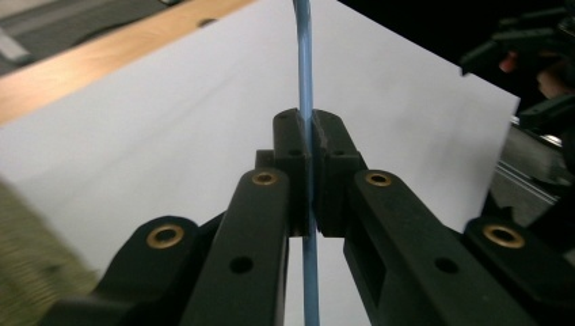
dist pixel x=368, y=41 to pixel x=54, y=212?
A. 31.7 centimeters B. 53.7 centimeters

B. 53.7 centimeters

Compare pixel x=109, y=37 with pixel x=54, y=212: which one is closer to the camera?
A. pixel x=109, y=37 B. pixel x=54, y=212

B. pixel x=54, y=212

Camera-to-pixel x=105, y=152 range?
A. 49.1 centimeters B. 32.5 centimeters C. 21.6 centimeters

B. 32.5 centimeters

How far does pixel x=368, y=41 lie from the point of view of this shot?
A. 84.7 centimeters B. 55.0 centimeters

B. 55.0 centimeters

Can you estimate how far pixel x=105, y=152 is from pixel x=109, y=37?
A. 13.8 centimeters B. 8.6 centimeters C. 22.3 centimeters

C. 22.3 centimeters

closer one? pixel x=71, y=170 / pixel x=389, y=311
A. pixel x=389, y=311 B. pixel x=71, y=170

A. pixel x=389, y=311

What distance separates pixel x=343, y=213 from pixel x=71, y=170?
A. 32.7 centimeters B. 103.4 centimeters C. 58.1 centimeters

A. 32.7 centimeters

